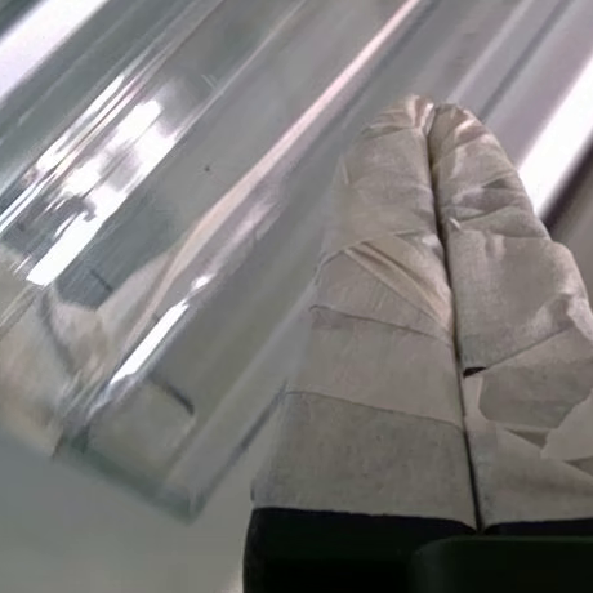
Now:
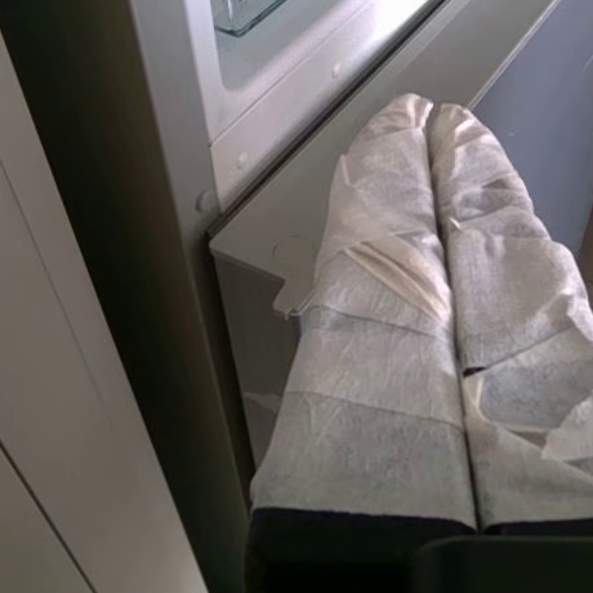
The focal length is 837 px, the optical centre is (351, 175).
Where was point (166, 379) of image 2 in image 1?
out of view
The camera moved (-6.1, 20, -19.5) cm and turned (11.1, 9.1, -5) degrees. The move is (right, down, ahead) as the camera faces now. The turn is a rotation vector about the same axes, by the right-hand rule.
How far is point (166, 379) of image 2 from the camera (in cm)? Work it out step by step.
Match in image 1: out of view, so can't triangulate
Depth ≈ 45.2 cm
